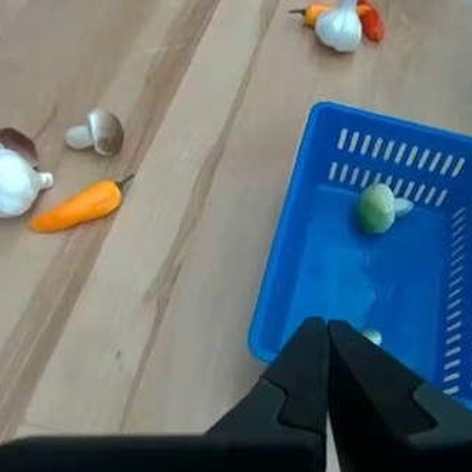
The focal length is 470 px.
On which side, left or right, of the fingers is the garlic bulb @ (x=336, y=27)? Right.
On which side, left or right, of the fingers is the blue basket @ (x=414, y=283)? Right.
Question for the scene: gripper goes 8 inches ahead in its facing direction — is the garlic bulb @ (x=336, y=27) still beyond it? Yep.
